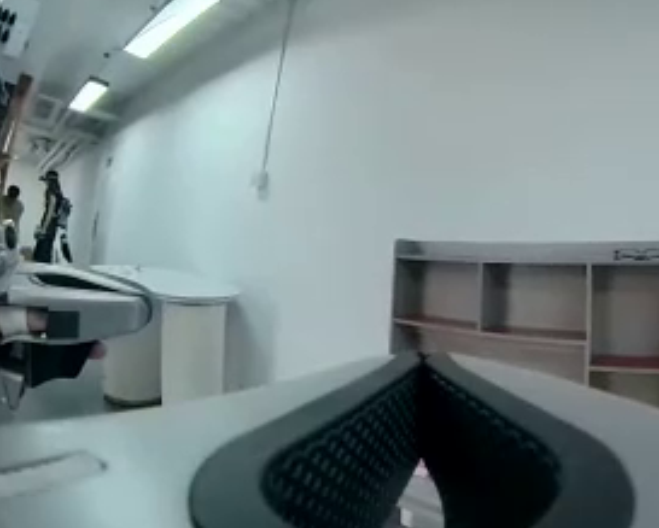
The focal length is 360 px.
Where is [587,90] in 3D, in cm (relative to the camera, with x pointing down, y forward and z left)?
(-51.4, 83.3, -77.5)

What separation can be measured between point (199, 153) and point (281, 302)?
1.404 meters

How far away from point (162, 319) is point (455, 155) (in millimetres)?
1426

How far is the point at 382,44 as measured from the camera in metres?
1.424

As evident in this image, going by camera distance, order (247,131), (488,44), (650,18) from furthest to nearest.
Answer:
(247,131) > (488,44) > (650,18)

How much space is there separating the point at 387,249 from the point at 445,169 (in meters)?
0.376

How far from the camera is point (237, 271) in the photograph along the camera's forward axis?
210.1 cm

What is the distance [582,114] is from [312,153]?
1.203m

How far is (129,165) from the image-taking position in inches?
150.05

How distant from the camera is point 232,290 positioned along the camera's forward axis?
6.266 ft

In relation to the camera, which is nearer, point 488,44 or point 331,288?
point 488,44

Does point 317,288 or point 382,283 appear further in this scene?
point 317,288

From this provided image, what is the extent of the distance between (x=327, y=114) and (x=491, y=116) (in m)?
0.837

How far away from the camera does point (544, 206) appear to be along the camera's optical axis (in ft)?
3.148

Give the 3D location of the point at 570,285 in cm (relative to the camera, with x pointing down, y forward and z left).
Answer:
(9.2, 91.3, -68.4)

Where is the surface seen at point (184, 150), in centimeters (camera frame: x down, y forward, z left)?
(-82.7, 276.6, 114.8)

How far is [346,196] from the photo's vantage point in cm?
153.6

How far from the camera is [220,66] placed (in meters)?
2.507

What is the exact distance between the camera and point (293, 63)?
187.2cm

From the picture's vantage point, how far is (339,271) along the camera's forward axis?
1557 millimetres

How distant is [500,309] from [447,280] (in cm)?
20.8

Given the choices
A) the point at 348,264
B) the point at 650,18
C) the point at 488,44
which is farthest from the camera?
the point at 348,264

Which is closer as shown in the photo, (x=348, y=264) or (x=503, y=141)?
(x=503, y=141)
